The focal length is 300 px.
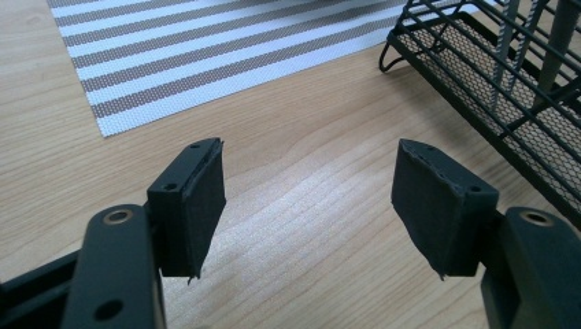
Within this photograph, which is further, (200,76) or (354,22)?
(354,22)

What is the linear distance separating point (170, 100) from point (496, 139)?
190mm

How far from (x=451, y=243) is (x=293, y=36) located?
0.203 metres

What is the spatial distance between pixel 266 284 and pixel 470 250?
9.0cm

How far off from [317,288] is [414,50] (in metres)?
0.174

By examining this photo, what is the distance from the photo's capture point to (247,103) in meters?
0.191

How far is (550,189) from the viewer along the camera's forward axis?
148 millimetres

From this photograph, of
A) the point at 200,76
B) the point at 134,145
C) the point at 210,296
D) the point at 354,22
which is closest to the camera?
the point at 210,296

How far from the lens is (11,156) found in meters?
0.151

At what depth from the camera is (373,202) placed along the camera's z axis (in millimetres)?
167

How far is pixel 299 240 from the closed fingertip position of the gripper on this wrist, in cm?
6.0

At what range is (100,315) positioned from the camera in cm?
4.8

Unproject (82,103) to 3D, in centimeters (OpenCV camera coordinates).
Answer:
(-12.3, -3.6, 17.4)

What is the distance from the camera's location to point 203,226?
0.085 meters

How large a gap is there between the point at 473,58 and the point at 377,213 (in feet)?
0.600

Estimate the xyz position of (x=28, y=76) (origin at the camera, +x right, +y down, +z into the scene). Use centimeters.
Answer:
(-15.9, -5.4, 17.9)

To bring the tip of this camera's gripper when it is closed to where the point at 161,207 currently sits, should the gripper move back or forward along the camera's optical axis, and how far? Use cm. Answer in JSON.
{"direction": "back", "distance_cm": 3.6}

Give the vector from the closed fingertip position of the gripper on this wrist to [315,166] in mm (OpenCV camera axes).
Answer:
(10, 6, 66)

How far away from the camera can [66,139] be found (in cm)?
16.1

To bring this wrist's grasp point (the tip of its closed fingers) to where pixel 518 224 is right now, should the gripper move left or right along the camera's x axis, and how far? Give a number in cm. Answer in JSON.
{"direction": "right", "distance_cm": 4.5}

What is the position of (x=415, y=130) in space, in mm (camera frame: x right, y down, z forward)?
(84, -23, 199)

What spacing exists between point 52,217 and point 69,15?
0.157 m

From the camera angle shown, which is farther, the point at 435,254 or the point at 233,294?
the point at 233,294

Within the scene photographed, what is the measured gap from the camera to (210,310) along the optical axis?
0.128 m

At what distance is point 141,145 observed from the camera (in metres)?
0.165

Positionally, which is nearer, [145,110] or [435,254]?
[435,254]

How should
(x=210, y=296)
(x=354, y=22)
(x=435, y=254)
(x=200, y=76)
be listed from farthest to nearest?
(x=354, y=22) → (x=200, y=76) → (x=210, y=296) → (x=435, y=254)
